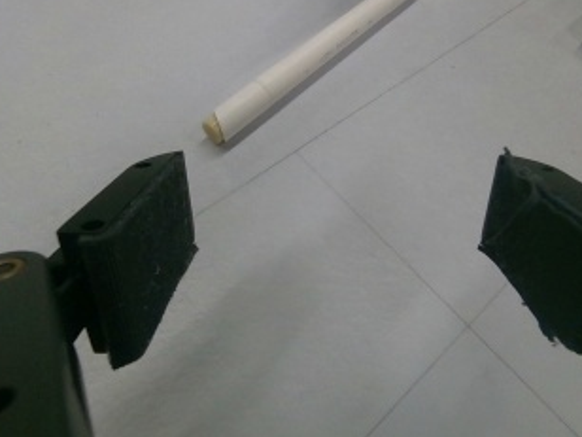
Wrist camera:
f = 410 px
Judge whether the white marker at pixel column 308, row 61 lies more than 9 centimetres away from the camera.
Yes.

Judge whether pixel column 184, row 383 lies more than 21 centimetres away from the camera.
No.

Judge whether pixel column 509, row 205 lies more than 20 centimetres away from the camera.
No.

Judge whether pixel column 458, row 241 lies more than 32 centimetres away from the camera.
No.

Judge whether pixel column 261, row 53 lies more than 25 centimetres away from the camera.
No.

Judge whether pixel column 467, row 161 lies more than 10 centimetres away from the camera.
Yes.

